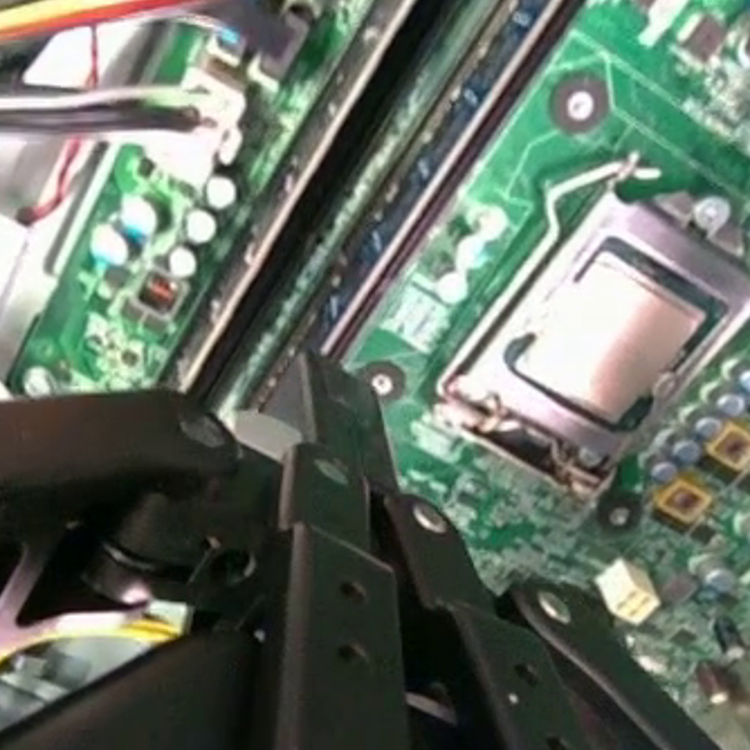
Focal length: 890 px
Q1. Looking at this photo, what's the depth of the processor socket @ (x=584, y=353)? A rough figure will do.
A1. It's about 21 centimetres away.

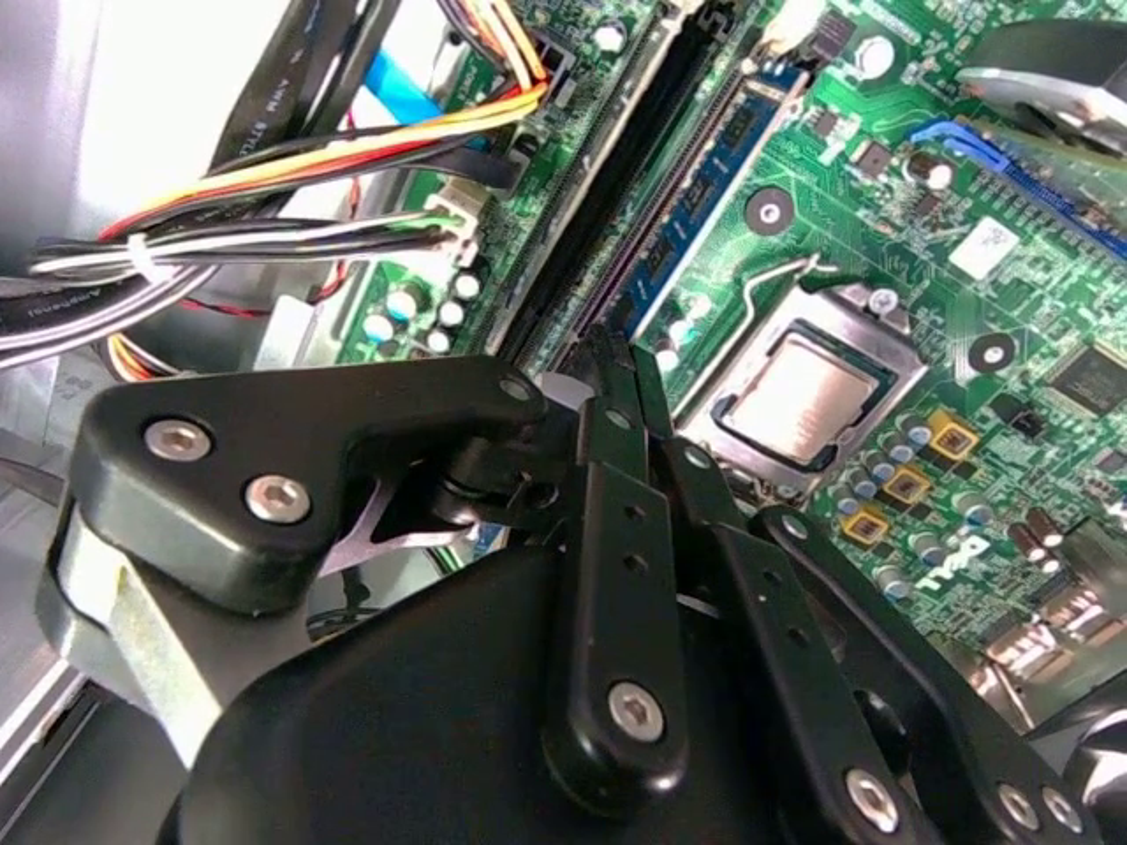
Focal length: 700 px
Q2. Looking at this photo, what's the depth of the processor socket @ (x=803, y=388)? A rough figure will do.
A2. It's about 19 centimetres away.

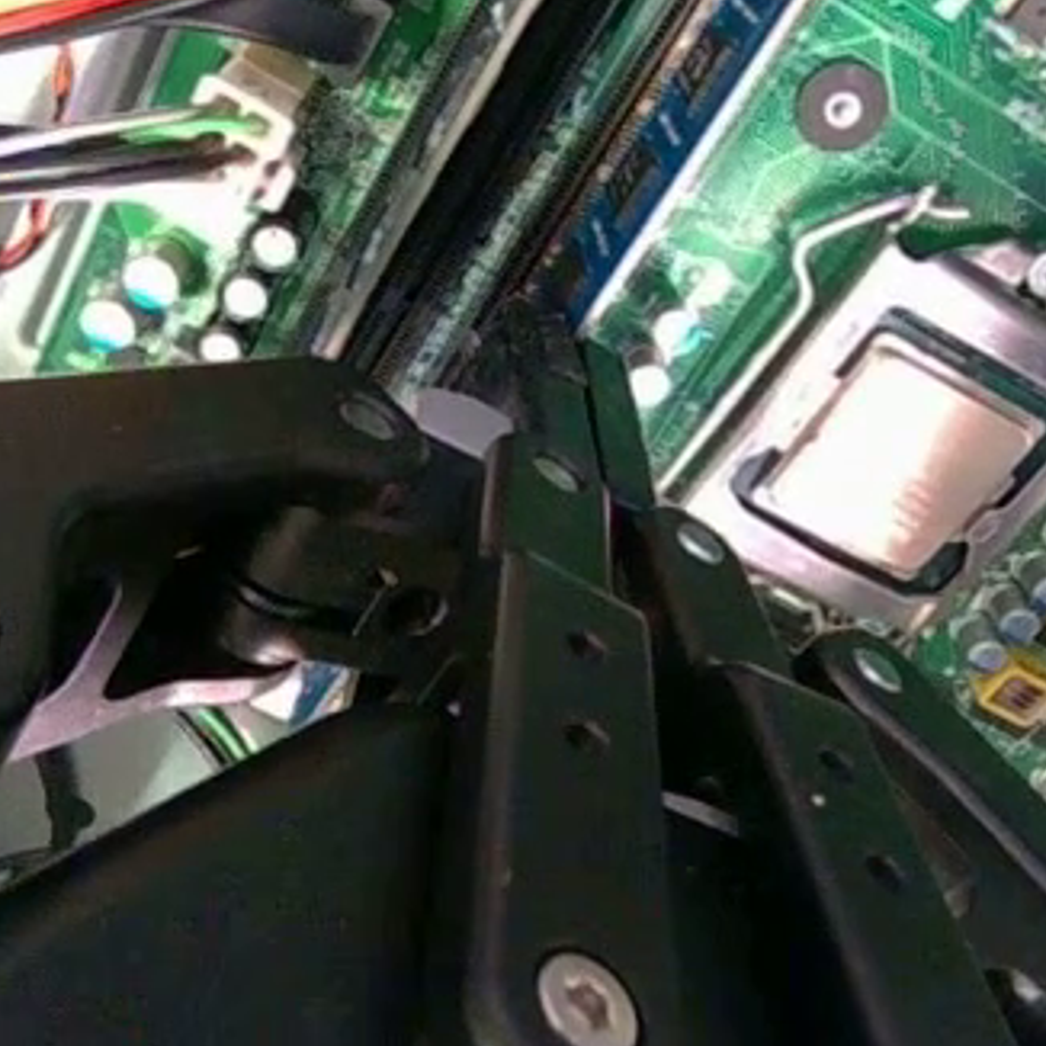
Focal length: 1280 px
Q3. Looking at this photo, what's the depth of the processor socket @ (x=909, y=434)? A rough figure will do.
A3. It's about 18 centimetres away.

